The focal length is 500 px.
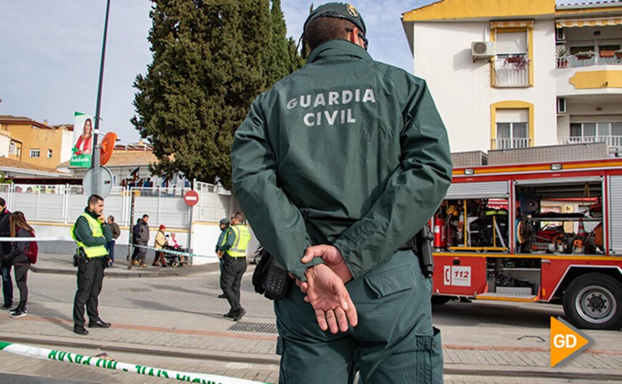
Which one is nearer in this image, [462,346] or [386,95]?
[386,95]

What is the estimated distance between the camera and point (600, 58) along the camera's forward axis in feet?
68.0

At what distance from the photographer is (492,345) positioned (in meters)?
6.52

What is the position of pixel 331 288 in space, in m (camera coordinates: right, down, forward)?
(0.07, 0.32, 1.66)

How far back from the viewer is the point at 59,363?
5547 millimetres

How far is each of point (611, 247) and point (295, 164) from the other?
8.07m

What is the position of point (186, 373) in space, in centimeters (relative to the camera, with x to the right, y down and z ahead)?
(-86, 125, 346)

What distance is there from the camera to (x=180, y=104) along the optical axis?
74.8 feet

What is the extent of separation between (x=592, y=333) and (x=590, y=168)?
2687 mm

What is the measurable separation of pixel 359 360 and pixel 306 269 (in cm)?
38

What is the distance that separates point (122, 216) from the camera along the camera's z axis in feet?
70.5

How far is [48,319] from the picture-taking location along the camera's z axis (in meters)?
7.81

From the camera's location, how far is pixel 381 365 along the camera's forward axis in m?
1.75

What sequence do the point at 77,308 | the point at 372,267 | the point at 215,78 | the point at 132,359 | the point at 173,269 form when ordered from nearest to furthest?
the point at 372,267
the point at 132,359
the point at 77,308
the point at 173,269
the point at 215,78

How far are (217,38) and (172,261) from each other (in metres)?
10.6

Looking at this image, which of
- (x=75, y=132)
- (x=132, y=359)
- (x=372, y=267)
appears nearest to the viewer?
(x=372, y=267)

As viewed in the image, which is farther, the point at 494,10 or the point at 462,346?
the point at 494,10

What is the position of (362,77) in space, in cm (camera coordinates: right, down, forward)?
(19, -43, 188)

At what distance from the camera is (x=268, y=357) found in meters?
5.83

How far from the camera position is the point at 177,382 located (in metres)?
5.00

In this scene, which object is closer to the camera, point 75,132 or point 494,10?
point 75,132

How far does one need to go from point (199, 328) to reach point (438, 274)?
4440 millimetres

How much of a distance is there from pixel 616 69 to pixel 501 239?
1488 centimetres
